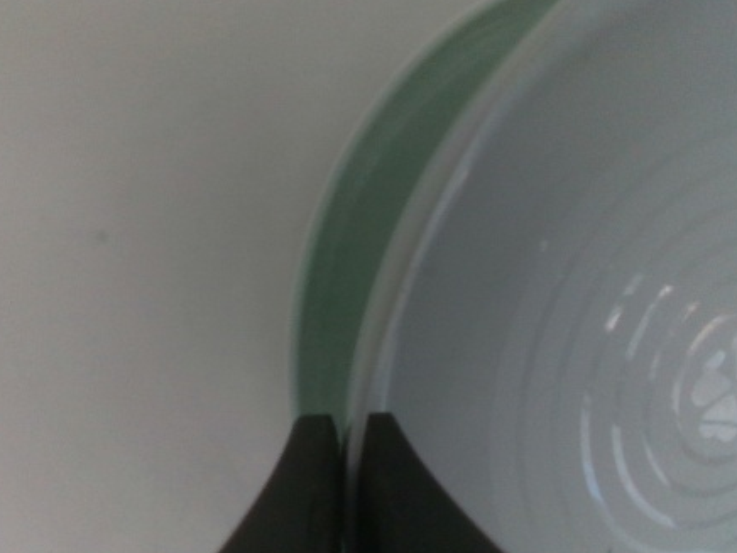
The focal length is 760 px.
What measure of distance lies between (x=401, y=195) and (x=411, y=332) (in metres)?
0.051

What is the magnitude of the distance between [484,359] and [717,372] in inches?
2.16

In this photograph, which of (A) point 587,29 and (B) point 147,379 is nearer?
(A) point 587,29

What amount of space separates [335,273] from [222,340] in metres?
0.032

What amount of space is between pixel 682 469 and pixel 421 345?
0.221 feet

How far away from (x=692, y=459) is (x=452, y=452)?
0.185 ft

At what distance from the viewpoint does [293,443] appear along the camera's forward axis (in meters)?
0.105

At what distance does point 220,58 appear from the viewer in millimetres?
176

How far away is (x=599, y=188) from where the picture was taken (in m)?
0.151

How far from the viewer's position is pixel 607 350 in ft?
0.518

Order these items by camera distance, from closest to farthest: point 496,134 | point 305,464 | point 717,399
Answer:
point 305,464
point 496,134
point 717,399

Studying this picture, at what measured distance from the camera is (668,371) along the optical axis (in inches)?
6.44

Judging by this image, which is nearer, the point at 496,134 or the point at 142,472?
the point at 496,134

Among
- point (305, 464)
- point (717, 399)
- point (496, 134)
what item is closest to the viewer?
point (305, 464)

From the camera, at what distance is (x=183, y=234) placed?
175mm

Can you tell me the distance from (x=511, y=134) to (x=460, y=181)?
1.3cm

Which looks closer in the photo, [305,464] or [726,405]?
[305,464]

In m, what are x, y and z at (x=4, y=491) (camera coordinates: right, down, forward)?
(-0.080, 0.047, 0.165)

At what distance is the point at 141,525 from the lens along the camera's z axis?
174 millimetres

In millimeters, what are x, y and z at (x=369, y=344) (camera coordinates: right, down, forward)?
(0, 14, 155)

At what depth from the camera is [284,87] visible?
7.13 inches

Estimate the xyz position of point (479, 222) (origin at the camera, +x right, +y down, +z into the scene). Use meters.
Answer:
(0.021, -0.010, 0.147)

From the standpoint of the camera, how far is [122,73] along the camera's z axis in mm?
170
